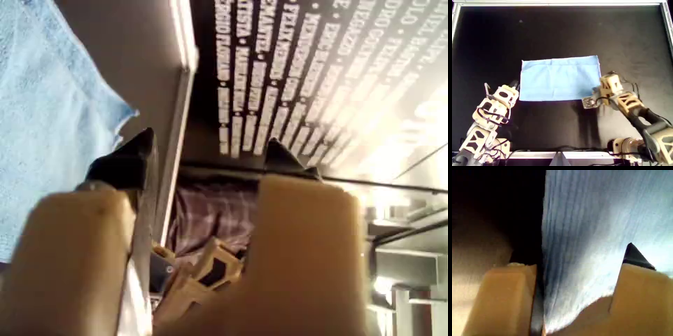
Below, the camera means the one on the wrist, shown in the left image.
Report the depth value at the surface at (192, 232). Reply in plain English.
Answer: The distance between the camera and the surface at (192, 232) comes out to 1.30 meters.
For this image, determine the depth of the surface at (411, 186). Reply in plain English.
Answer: In camera coordinates, the surface at (411, 186) has a depth of 1.51 meters.
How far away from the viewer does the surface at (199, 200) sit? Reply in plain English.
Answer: The surface at (199, 200) has a depth from the camera of 1.34 meters.
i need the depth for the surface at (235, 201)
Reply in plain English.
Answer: The distance from the camera to the surface at (235, 201) is 1.36 meters.
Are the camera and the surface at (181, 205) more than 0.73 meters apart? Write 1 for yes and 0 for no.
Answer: 1
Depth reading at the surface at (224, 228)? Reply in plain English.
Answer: The camera is separated from the surface at (224, 228) by 1.33 meters.
